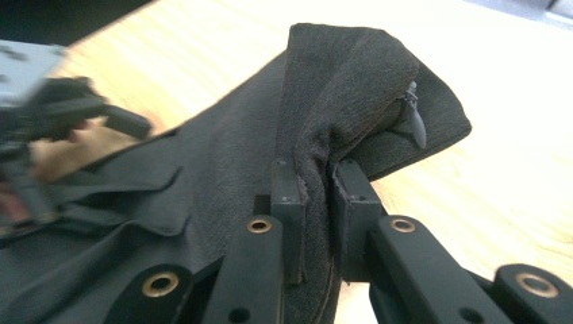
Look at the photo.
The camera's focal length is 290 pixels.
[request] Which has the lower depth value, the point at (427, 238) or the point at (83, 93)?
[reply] The point at (427, 238).
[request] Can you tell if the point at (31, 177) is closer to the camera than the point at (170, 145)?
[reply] Yep.
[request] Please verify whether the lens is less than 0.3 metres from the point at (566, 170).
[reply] Yep.
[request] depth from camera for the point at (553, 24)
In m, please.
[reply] ~0.30 metres.
